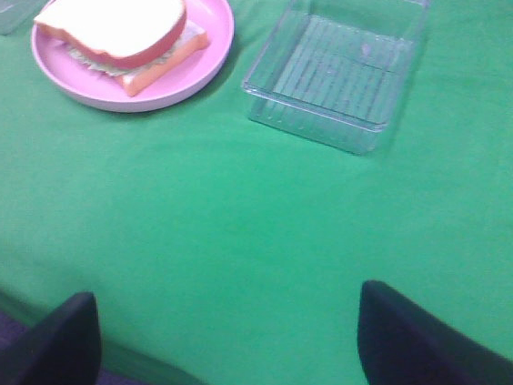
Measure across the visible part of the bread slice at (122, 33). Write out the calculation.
Actual span ≈ 13.8 cm
Edges: (45, 33), (181, 33)
Span in pixels = 181 − 45 = 136 px
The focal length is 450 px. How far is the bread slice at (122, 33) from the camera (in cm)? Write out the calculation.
Depth = focal length × actual span ÷ span in pixels = 450 × 13.8 ÷ 136 = 45.7 cm
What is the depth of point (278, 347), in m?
0.33
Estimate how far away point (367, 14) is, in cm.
52.1
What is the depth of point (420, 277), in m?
0.36
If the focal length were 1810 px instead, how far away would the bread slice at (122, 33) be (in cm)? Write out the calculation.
Depth = focal length × actual span ÷ span in pixels = 1810 × 13.8 ÷ 136 = 183.7 cm
